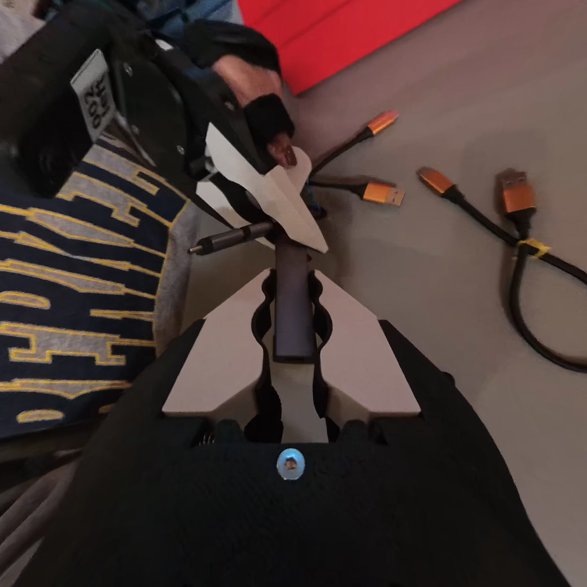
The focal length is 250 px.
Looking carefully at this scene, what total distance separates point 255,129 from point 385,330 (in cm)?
13.7

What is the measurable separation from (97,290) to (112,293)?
0.011 meters

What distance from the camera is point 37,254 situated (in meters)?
0.193

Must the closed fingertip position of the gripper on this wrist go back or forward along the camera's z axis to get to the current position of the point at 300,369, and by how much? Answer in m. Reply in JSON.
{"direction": "forward", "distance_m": 0.051}

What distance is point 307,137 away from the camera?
10.21 inches

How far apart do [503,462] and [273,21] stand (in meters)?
0.303

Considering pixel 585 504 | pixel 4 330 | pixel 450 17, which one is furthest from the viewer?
pixel 450 17

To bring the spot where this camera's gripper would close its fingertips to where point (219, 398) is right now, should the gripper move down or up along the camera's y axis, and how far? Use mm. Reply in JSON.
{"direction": "down", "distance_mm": 42}

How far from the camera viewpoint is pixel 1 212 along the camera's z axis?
0.184 meters

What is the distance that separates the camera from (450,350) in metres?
0.163

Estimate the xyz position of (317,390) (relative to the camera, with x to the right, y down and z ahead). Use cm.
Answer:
(0.7, 3.0, 7.5)

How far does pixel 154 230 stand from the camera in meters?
0.261

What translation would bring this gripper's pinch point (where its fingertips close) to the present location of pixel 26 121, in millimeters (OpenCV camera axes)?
(-114, -60, -48)

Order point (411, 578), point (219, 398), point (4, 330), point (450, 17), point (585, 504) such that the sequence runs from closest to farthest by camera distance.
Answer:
point (411, 578)
point (219, 398)
point (585, 504)
point (4, 330)
point (450, 17)

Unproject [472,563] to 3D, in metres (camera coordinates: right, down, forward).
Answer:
(0.028, 0.042, 0.038)

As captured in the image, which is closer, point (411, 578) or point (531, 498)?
point (411, 578)

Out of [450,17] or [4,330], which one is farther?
[450,17]

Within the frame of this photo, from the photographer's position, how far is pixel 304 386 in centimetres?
20.0

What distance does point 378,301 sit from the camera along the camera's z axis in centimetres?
19.0

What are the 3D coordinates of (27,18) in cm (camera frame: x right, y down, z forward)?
(-24.4, -25.2, 22.6)

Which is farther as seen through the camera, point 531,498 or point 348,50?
point 348,50

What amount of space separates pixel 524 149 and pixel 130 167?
0.339 metres

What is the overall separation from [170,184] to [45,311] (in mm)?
171

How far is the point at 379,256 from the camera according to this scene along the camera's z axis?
0.198 metres

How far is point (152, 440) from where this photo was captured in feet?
0.190

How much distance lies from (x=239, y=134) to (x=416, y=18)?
23.0cm

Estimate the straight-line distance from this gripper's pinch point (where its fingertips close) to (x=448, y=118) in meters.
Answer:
0.184
